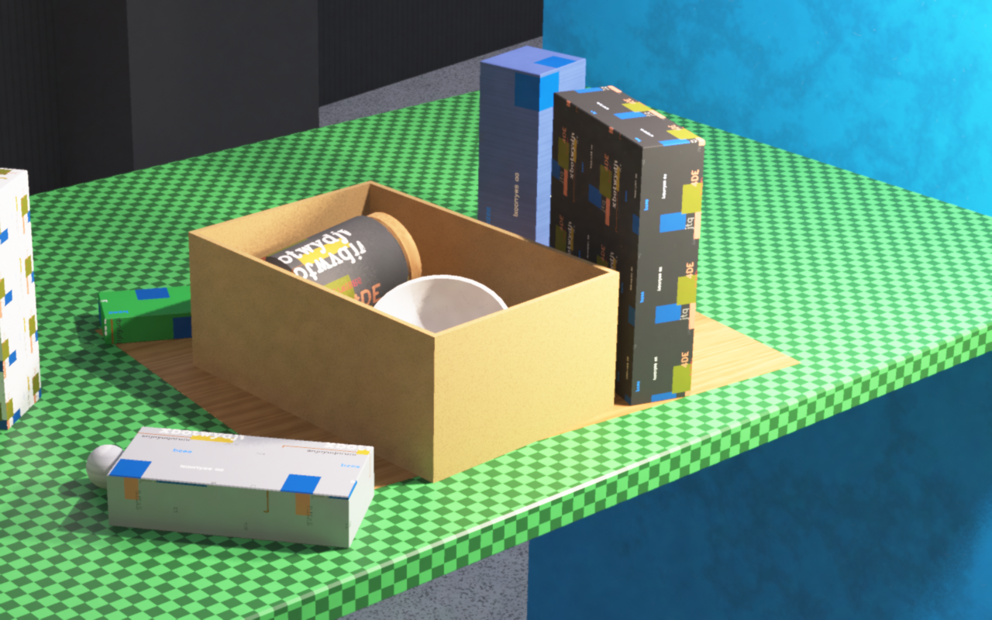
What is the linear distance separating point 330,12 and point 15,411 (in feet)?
12.62

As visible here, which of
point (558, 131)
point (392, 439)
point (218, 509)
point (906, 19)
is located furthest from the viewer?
point (906, 19)

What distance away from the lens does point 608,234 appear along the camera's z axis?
181.6cm

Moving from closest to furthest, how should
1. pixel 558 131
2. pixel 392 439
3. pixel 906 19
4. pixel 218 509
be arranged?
pixel 218 509, pixel 392 439, pixel 558 131, pixel 906 19

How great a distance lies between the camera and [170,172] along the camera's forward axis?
235.4 cm

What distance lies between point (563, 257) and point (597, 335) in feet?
0.25

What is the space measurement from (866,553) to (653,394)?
0.78 metres

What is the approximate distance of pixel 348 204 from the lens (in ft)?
6.40

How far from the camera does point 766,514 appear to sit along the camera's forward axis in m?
2.62

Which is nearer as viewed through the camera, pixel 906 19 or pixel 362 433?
pixel 362 433

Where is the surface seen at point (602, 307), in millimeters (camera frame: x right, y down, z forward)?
(85, -2, 1769)

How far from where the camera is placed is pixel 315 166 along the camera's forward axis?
2382 mm

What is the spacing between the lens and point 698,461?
1.78 m

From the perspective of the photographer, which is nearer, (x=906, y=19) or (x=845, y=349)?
(x=845, y=349)

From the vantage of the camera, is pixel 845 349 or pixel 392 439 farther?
pixel 845 349

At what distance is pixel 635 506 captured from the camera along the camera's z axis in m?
2.80

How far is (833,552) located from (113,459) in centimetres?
113.9

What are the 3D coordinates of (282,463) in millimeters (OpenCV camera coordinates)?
(-155, 111, 1620)

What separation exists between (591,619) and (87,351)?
1178mm

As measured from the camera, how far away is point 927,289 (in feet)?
6.83

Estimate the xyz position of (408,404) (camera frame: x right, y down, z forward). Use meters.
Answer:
(-0.066, 0.072, 1.684)

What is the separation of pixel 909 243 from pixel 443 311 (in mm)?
589

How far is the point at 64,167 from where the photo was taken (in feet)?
16.27
